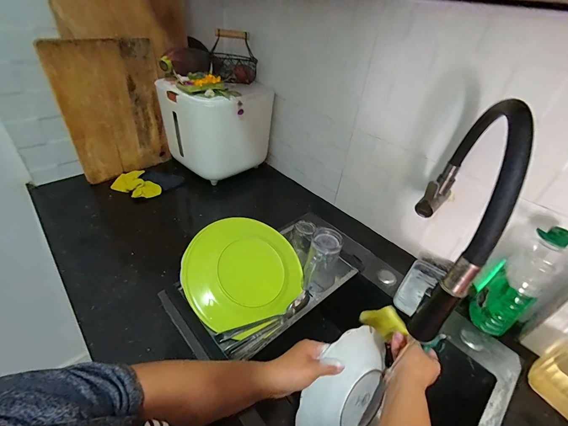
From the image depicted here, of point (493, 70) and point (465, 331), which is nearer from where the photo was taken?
point (493, 70)

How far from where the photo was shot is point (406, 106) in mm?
584

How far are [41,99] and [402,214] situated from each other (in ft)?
3.001

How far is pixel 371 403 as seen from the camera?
462 millimetres

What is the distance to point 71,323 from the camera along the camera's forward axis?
3.519 ft

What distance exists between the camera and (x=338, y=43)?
0.648 m

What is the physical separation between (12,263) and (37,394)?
2.919ft

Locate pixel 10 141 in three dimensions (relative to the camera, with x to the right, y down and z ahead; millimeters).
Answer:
(-690, -181, 712)

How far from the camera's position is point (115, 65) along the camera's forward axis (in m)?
0.727

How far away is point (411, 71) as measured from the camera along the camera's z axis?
55.5 cm

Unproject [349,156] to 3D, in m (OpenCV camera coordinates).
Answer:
(0.168, -0.145, 0.726)

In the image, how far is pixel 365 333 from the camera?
0.463 meters

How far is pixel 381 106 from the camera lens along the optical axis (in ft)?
2.050

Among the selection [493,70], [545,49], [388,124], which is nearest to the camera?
[545,49]

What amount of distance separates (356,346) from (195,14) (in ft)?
3.153

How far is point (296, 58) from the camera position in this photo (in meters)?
0.744

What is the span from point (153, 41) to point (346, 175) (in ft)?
2.109

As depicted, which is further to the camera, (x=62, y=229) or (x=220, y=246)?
(x=62, y=229)

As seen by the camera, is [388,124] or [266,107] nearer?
[388,124]

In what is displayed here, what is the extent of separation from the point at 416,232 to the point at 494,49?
368mm

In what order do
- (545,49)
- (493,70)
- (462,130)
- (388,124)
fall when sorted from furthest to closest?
(388,124) > (462,130) > (493,70) > (545,49)

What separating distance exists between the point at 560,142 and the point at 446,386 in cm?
44.7

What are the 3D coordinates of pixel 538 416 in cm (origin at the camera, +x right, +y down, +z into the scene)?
(38.2, 30.6, 42.3)
